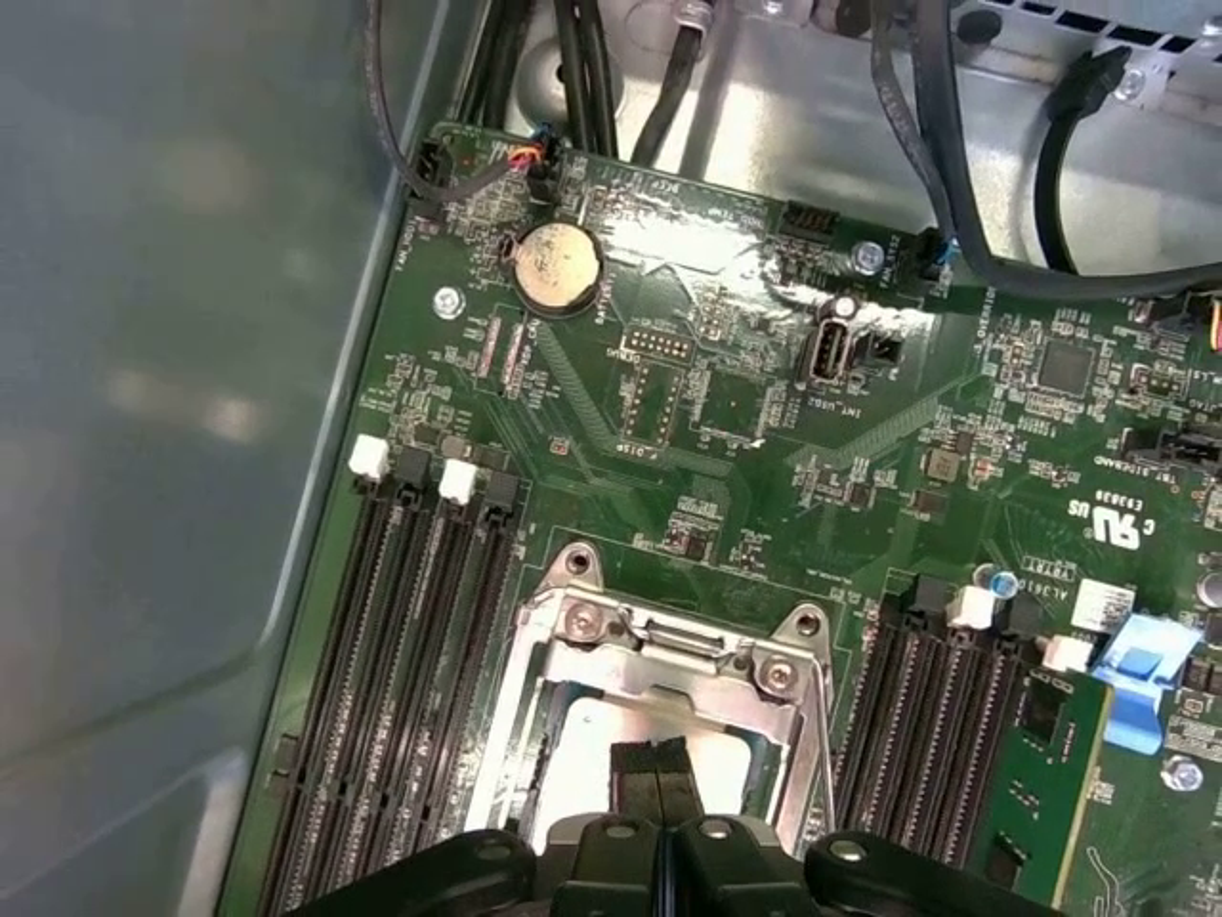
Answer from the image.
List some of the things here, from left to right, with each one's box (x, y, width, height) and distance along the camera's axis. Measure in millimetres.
green motherboard: [221, 153, 1001, 764], 180 mm
black memory slot: [260, 485, 131, 430], 178 mm
black memory slot: [307, 489, 121, 411], 179 mm
black memory slot: [359, 502, 116, 373], 178 mm
black cable: [363, 0, 149, 203], 165 mm
black memory slot: [407, 510, 107, 342], 179 mm
silver screw: [432, 287, 34, 34], 182 mm
black cable: [456, 0, 50, 124], 198 mm
black cable: [481, 0, 52, 130], 200 mm
black cable: [554, 0, 42, 151], 193 mm
silver screw: [563, 602, 38, 40], 174 mm
black cable: [577, 0, 42, 159], 192 mm
black cable: [632, 27, 71, 139], 199 mm
silver screw: [829, 839, 38, 25], 106 mm
black memory slot: [834, 623, 67, 206], 174 mm
silver screw: [850, 241, 36, 36], 180 mm
black cable: [913, 0, 309, 300], 129 mm
blue plastic clip: [1090, 613, 111, 142], 171 mm
silver screw: [1113, 69, 33, 32], 192 mm
silver screw: [1161, 755, 44, 38], 174 mm

